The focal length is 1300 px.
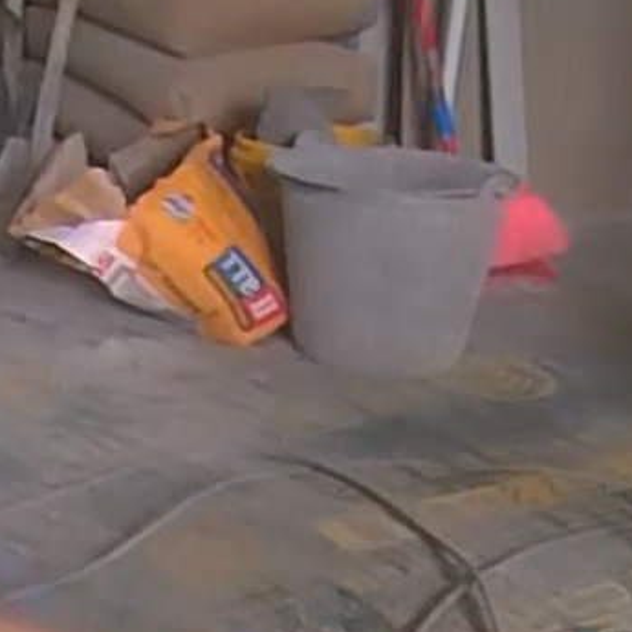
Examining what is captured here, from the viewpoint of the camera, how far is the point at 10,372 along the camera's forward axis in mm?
1568

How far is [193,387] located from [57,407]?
183mm

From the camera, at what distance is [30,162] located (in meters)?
2.134

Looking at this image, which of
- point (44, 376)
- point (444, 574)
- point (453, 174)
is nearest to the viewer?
point (444, 574)

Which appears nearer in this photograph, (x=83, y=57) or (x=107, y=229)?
(x=107, y=229)

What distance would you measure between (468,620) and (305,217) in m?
0.625

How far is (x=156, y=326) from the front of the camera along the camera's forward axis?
5.842 ft

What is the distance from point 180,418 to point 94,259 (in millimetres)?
299

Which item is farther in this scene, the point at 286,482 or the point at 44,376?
the point at 44,376

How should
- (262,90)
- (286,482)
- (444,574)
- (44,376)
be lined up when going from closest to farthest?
(444,574)
(286,482)
(44,376)
(262,90)

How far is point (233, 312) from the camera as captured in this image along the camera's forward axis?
5.724 feet

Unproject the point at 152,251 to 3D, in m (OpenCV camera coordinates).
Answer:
(-0.214, -0.084, 1.705)

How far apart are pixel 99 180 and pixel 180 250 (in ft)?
0.458

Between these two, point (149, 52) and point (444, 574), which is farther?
point (149, 52)

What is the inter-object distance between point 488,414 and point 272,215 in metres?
0.373

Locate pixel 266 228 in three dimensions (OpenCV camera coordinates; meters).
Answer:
(-0.064, -0.113, 1.689)

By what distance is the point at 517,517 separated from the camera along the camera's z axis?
52.49 inches

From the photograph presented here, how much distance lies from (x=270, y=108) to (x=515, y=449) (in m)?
0.800

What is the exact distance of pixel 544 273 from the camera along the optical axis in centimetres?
214.8

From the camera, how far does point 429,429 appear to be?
1533 millimetres

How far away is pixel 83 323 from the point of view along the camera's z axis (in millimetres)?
1801

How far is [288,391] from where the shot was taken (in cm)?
160.5

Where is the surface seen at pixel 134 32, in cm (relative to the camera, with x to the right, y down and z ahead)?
(-29.5, -46.2, 212.8)
